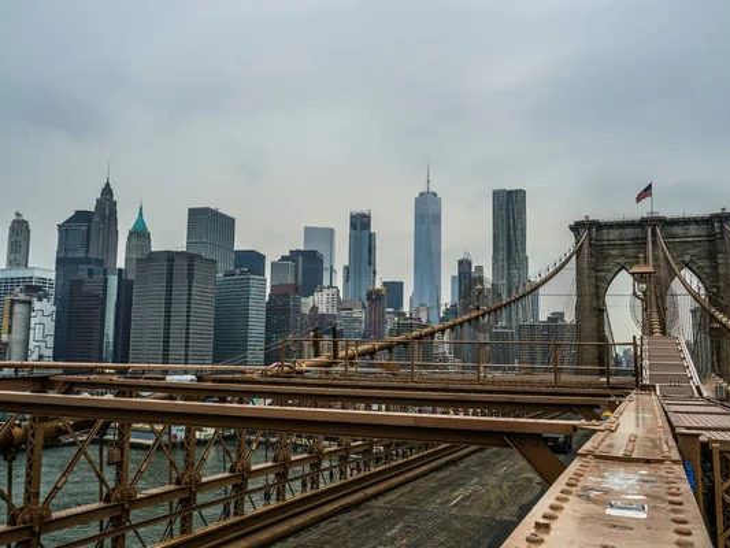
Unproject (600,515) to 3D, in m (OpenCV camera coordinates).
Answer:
(1.02, 1.05, 2.70)

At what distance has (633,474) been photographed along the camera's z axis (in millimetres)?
3661

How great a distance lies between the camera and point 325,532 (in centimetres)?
1685

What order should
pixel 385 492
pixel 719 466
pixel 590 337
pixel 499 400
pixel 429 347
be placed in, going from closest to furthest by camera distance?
pixel 719 466
pixel 499 400
pixel 385 492
pixel 590 337
pixel 429 347

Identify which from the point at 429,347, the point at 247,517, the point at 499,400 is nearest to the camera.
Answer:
the point at 499,400

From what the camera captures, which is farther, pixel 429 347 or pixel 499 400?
pixel 429 347

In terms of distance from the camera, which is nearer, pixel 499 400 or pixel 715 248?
pixel 499 400

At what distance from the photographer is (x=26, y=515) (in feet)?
34.4

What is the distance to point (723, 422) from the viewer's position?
8897 millimetres

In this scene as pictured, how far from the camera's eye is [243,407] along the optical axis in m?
6.50

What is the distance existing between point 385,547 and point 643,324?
2674cm

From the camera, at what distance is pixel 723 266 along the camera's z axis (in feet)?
175

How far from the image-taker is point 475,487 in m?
23.7

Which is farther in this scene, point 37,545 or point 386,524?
point 386,524

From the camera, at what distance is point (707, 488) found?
736 cm

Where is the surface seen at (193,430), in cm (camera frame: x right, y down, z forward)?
(-391, 359, 1422)

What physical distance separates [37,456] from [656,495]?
10.9 m

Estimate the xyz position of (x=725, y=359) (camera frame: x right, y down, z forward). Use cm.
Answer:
(2859, 681, 4928)

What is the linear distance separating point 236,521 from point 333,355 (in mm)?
11145

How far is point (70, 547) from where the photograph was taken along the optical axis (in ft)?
35.2

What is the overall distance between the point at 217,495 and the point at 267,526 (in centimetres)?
4658

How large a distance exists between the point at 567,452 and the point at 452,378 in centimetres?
1718

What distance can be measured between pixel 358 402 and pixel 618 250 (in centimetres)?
5318
